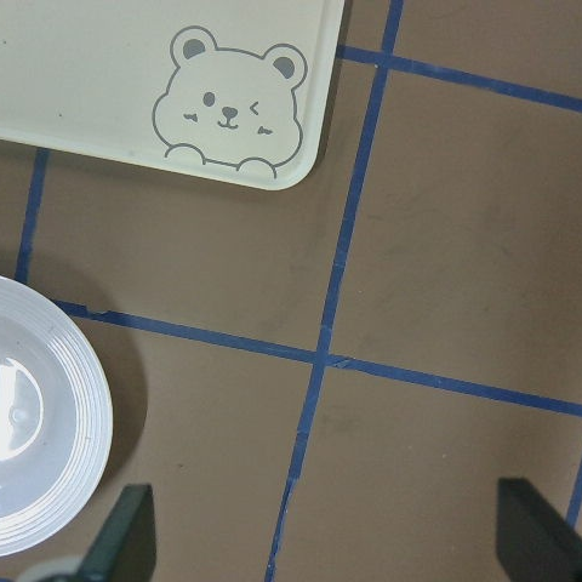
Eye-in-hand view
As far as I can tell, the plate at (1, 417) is 444 millimetres from the camera.
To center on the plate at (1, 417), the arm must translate left.
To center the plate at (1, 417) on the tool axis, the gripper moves 234 millimetres left and 69 millimetres down.
